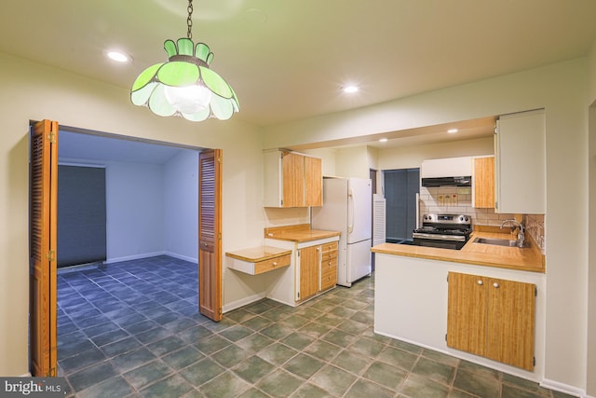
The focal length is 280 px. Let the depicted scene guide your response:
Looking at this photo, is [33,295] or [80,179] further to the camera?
[80,179]

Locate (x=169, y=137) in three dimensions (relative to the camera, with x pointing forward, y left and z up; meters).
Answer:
(3.17, 1.44, 0.69)

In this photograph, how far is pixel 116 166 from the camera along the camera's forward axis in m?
6.64

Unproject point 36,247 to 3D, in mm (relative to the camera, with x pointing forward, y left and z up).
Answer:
(2215, 2055, -381)

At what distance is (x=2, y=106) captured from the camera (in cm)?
215

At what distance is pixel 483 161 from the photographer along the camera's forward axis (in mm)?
4484

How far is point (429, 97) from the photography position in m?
2.79

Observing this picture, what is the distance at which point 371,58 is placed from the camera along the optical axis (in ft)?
7.08

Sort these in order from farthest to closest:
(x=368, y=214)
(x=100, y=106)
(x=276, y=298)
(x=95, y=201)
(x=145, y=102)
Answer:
(x=95, y=201), (x=368, y=214), (x=276, y=298), (x=100, y=106), (x=145, y=102)

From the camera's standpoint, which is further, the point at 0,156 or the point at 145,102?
the point at 0,156

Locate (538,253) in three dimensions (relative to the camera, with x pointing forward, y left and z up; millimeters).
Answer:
(2807, -2400, -548)

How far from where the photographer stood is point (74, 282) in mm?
5043

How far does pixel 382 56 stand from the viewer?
2.12 meters

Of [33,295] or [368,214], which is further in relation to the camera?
[368,214]

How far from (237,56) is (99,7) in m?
0.86

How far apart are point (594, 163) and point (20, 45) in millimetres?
4230

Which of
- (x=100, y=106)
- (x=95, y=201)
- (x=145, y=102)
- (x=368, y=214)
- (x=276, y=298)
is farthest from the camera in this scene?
(x=95, y=201)

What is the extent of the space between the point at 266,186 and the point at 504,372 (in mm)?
3356

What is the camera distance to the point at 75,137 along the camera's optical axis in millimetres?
5172

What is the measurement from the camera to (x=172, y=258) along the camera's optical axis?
23.0 feet

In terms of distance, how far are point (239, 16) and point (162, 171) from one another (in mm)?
6671

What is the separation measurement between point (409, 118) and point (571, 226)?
5.22 feet

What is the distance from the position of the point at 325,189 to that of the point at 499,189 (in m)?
2.82
